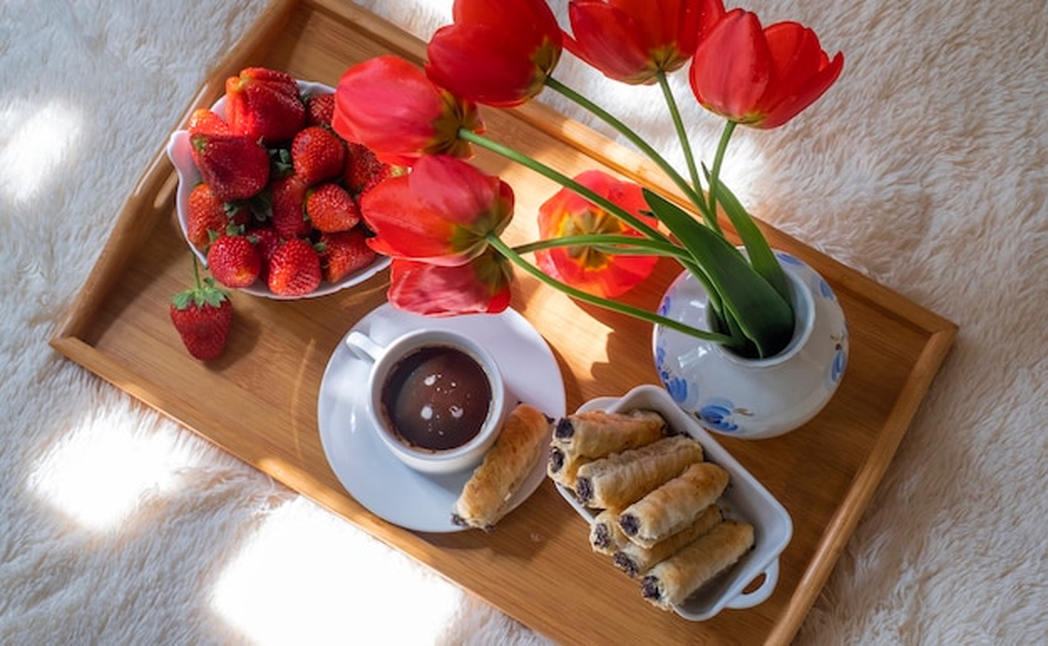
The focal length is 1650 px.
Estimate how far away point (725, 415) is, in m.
0.939
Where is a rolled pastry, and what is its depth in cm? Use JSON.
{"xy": [503, 469], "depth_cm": 98.9}
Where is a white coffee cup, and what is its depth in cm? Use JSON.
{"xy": [434, 397], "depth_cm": 100.3}
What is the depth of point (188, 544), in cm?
109.1
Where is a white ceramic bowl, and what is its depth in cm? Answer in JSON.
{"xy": [732, 504], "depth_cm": 97.7}
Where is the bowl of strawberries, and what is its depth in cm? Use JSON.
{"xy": [275, 189], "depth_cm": 103.5}
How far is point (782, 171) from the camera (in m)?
1.110
